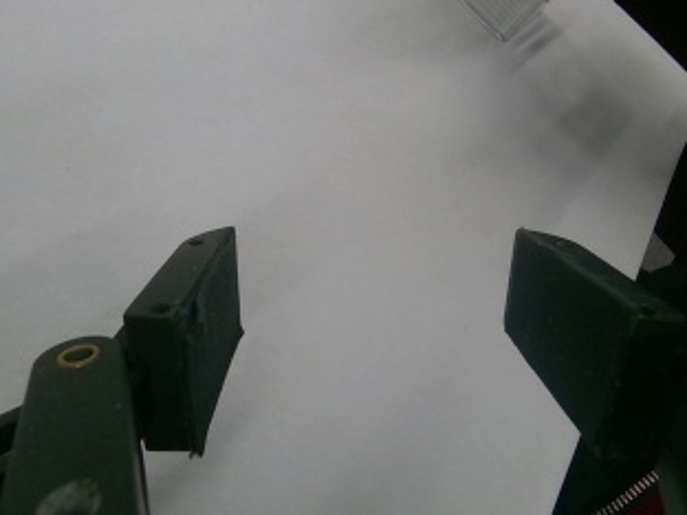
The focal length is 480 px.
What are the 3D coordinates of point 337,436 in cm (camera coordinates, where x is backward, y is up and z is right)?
(-16.1, -6.0, -0.2)

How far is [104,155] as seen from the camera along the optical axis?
0.544 feet

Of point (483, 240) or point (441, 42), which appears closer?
point (483, 240)

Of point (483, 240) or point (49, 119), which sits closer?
point (49, 119)

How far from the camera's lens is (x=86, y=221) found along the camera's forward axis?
0.153m

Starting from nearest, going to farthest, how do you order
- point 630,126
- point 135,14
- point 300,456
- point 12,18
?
point 300,456, point 12,18, point 135,14, point 630,126

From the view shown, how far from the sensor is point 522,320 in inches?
4.16

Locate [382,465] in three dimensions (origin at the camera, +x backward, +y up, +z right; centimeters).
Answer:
(-16.4, -7.1, 1.3)

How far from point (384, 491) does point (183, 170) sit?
135 millimetres

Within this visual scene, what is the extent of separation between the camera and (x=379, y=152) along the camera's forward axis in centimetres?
23.2

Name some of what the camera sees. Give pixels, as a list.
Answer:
- clear stand (507, 12)

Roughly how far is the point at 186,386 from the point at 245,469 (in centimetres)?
8.6

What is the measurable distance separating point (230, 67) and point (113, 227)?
0.318ft

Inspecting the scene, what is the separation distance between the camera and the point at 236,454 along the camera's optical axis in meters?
0.144

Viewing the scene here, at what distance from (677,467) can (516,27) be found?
35.3 centimetres

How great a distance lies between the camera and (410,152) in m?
0.242

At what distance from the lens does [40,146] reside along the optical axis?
0.157m

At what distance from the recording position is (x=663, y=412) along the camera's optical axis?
0.241ft
